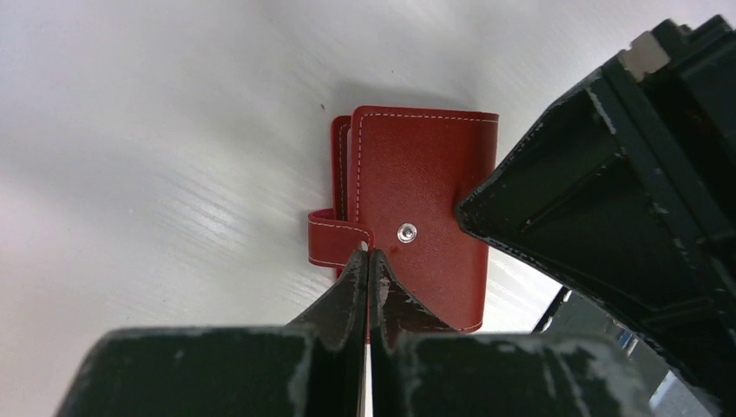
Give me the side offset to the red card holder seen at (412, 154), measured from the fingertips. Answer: 0.7 in to the right.
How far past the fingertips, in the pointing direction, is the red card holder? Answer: 1.4 in.
